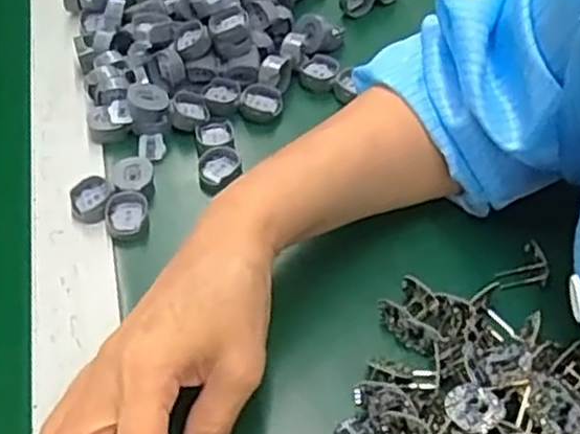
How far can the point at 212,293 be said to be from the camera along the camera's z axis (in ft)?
1.096

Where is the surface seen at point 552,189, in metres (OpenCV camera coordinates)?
(0.151, -0.016, 0.453)

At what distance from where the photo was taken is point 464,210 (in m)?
0.463

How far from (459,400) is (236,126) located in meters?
0.244

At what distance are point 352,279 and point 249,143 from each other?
0.134 m

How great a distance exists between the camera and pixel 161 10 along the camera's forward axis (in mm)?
537

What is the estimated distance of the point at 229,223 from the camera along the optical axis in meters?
0.363

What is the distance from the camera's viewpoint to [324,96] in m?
0.540

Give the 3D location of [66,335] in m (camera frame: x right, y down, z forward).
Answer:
(-0.122, 0.065, 0.410)

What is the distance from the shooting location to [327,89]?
541 mm

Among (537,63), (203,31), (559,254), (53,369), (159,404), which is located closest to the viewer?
(159,404)

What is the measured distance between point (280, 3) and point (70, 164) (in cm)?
20.7

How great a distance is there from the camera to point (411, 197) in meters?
0.441

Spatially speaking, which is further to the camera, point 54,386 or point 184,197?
point 184,197

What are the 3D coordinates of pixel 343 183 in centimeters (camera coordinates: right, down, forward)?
(2.8, -1.8, 39.9)

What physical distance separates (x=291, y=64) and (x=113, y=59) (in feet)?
0.423

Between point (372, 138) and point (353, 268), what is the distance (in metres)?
0.084

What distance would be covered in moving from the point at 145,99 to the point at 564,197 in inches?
10.52

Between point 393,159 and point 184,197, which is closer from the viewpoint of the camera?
point 393,159

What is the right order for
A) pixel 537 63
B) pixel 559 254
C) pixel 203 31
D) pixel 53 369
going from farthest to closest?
1. pixel 203 31
2. pixel 559 254
3. pixel 53 369
4. pixel 537 63

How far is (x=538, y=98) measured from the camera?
0.362m

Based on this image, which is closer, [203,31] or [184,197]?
[184,197]

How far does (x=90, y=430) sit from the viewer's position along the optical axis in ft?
1.072
